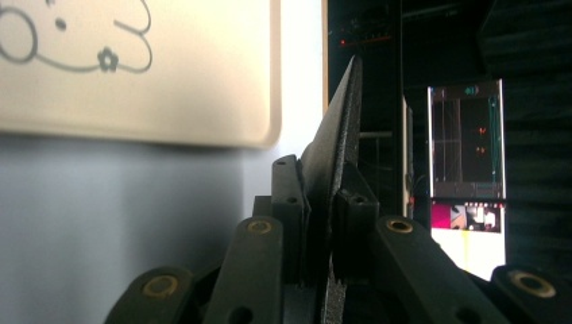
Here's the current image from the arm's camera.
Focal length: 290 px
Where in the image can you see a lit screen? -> [467, 176]
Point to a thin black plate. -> [333, 155]
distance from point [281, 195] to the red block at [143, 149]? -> not visible
